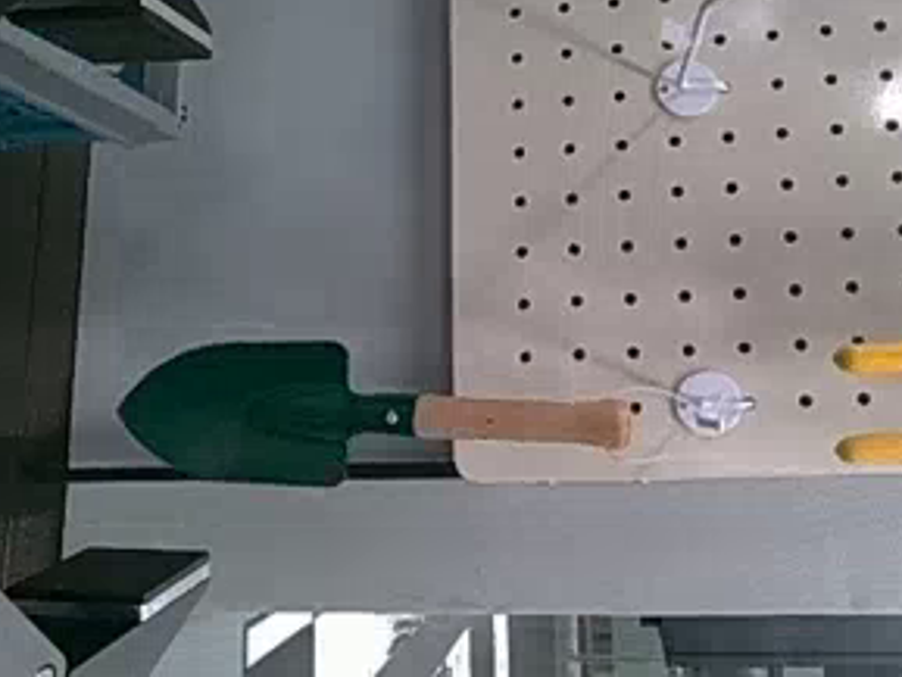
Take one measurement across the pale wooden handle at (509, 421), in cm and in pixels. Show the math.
Actual span ≈ 8.7 cm
Opposite edges: (416, 420), (628, 424)
Span in the image = √((628 - 416)² + (424 - 420)²) = 212 px
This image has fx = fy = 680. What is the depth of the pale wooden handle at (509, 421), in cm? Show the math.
Distance = focal length · actual span / span in the image = 680 · 8.7 / 212 = 27.9 cm
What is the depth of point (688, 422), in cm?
34.9
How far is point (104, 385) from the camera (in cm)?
42.5
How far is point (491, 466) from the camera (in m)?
0.359
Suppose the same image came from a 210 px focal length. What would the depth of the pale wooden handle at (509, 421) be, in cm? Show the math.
Distance = focal length · actual span / span in the image = 210 · 8.7 / 212 = 8.6 cm
